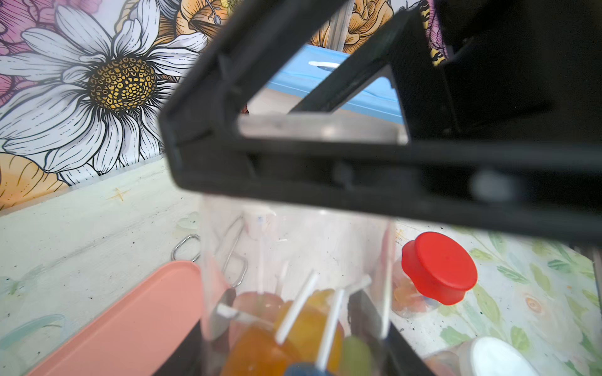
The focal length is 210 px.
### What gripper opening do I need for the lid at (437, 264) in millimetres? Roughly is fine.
About 72 millimetres.

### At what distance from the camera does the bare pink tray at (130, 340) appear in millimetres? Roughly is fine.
Approximately 233 millimetres.

